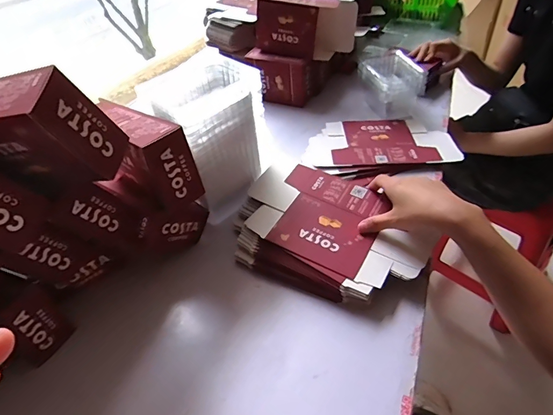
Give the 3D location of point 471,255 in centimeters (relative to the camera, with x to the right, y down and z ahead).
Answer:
(20.0, 4.9, 37.5)

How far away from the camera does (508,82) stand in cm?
88.8

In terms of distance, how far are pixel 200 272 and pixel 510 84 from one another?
33.80 inches

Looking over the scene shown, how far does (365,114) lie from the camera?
749 millimetres

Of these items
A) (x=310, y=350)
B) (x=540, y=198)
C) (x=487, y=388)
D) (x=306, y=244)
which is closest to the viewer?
(x=310, y=350)

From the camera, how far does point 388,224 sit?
43.9 cm

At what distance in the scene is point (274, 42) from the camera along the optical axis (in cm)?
73.7

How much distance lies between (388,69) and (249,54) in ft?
0.917

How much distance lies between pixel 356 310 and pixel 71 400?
30.5cm

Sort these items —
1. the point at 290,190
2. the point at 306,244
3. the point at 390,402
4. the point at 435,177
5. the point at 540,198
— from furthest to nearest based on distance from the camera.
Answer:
the point at 540,198 → the point at 435,177 → the point at 290,190 → the point at 306,244 → the point at 390,402

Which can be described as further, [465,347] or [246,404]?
[465,347]

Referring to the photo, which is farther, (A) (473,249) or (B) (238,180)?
(B) (238,180)

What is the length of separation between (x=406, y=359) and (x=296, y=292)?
0.465ft

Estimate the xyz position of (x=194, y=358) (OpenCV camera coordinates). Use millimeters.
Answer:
(-86, 161, 412)

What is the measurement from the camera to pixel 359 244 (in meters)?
0.451

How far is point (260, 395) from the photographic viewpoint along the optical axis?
377mm

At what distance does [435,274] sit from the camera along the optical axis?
1.230 metres

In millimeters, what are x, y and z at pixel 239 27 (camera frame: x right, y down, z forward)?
(-74, -370, 790)

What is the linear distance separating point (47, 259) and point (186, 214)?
151 millimetres

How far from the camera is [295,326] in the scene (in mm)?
420

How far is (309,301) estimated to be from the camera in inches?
17.34

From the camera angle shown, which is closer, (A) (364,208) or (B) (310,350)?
(B) (310,350)

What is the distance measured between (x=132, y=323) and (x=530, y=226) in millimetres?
1146
